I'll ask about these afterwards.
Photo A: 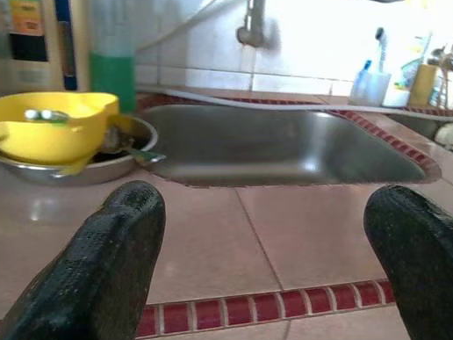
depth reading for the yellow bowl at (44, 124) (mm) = 304
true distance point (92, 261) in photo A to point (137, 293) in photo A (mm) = 21
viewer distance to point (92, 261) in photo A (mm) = 64
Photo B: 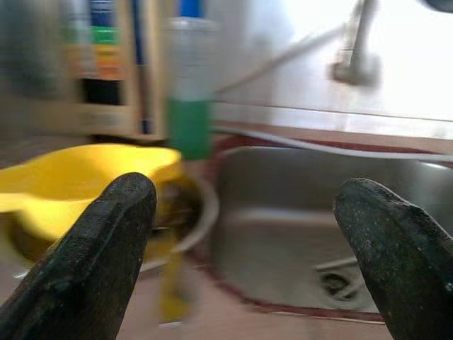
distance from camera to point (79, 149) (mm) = 260
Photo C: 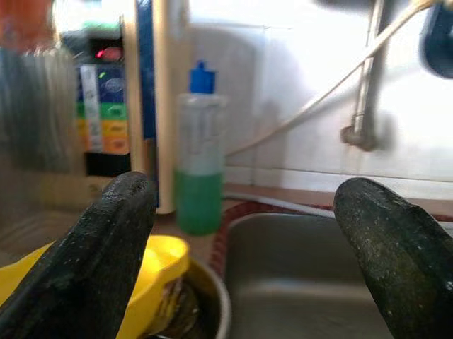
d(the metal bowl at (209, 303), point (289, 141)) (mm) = 335
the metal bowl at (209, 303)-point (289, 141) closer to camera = metal bowl at (209, 303)
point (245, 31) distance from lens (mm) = 451
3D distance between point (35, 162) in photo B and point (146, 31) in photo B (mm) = 183
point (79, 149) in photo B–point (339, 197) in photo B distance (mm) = 239
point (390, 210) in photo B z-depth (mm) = 74
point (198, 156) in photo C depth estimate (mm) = 320
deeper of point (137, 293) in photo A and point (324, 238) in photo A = point (324, 238) in photo A
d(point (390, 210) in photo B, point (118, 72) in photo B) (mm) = 340
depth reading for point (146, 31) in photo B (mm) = 317
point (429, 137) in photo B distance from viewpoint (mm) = 535
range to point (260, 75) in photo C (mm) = 466
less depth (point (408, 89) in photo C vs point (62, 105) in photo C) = point (62, 105) in photo C
